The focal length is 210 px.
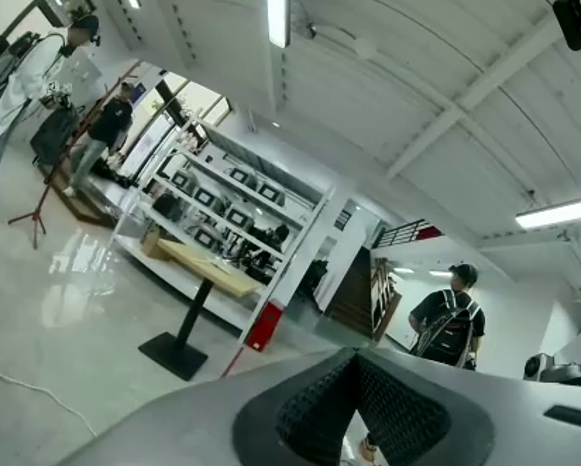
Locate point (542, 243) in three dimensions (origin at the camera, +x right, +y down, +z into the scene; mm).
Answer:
(2892, 75, 1392)

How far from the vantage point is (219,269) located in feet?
4.622

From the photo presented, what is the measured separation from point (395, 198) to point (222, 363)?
282.9 centimetres

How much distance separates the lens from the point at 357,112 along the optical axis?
2229 mm

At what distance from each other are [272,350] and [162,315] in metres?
1.179

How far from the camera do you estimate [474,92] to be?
3.300 ft

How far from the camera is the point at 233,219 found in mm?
2414

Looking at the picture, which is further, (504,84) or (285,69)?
(285,69)

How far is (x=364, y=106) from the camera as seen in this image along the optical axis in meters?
2.083

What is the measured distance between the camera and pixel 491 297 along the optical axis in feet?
8.664

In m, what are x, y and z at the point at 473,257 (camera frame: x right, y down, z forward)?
(3.374, 0.438, 3.020)

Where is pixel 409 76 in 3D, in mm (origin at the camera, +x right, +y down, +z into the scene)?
(914, -1364, 1400)

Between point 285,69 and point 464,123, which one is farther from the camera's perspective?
point 285,69

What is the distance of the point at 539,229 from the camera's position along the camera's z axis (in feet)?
4.833

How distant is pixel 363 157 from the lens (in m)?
2.759

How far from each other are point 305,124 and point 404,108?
1.482m

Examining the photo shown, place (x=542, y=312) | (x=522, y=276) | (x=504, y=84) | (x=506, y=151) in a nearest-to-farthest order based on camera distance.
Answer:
(x=504, y=84)
(x=506, y=151)
(x=542, y=312)
(x=522, y=276)

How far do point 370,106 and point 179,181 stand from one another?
233.4 cm

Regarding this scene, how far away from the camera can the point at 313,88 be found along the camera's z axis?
232.4 centimetres

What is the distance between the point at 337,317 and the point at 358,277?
106.7 centimetres

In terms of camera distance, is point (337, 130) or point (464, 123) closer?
point (464, 123)

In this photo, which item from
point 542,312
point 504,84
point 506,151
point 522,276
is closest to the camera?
point 504,84

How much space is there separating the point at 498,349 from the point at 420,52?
4.042 meters
